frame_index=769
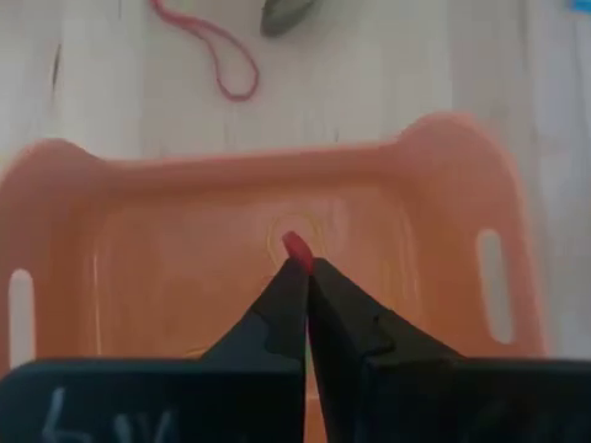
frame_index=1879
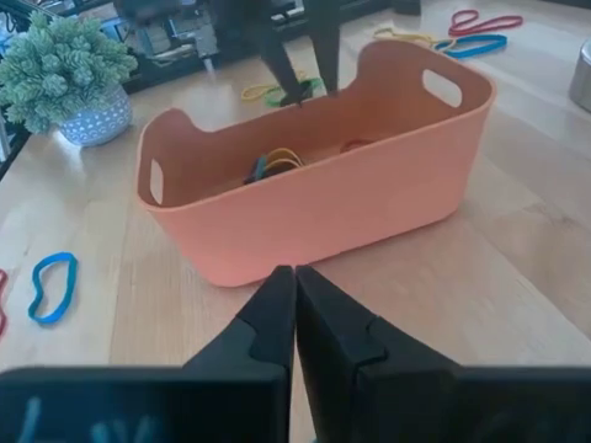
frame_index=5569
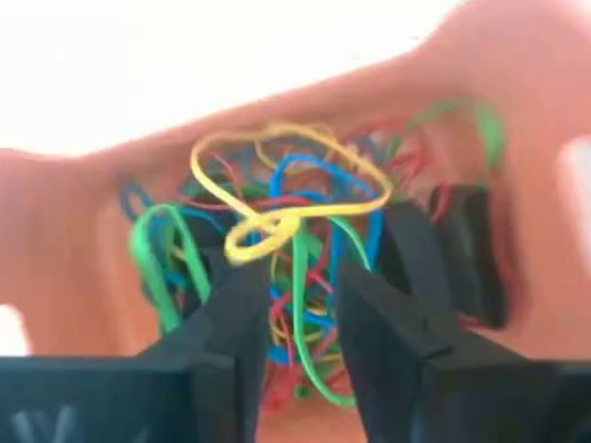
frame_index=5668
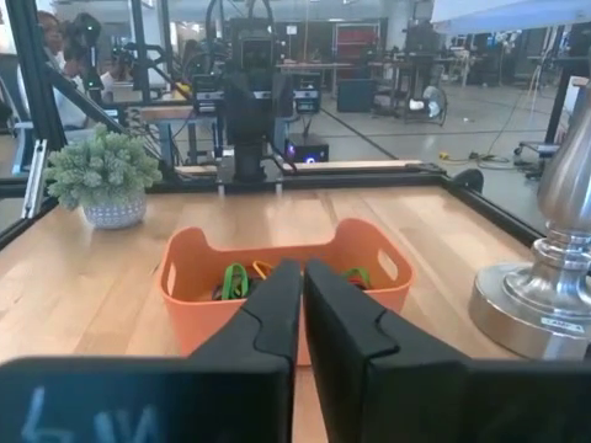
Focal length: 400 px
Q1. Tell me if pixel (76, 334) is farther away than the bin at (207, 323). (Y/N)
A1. Y

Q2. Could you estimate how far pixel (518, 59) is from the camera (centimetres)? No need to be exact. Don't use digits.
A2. four hundred twenty-six centimetres

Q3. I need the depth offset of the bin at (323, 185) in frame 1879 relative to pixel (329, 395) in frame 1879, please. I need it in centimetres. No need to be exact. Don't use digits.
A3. twelve centimetres

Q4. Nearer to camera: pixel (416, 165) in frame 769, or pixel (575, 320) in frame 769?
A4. pixel (416, 165) in frame 769

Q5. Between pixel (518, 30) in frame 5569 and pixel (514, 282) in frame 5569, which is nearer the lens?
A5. pixel (518, 30) in frame 5569

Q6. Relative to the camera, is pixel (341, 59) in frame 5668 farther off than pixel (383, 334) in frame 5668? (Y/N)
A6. Y

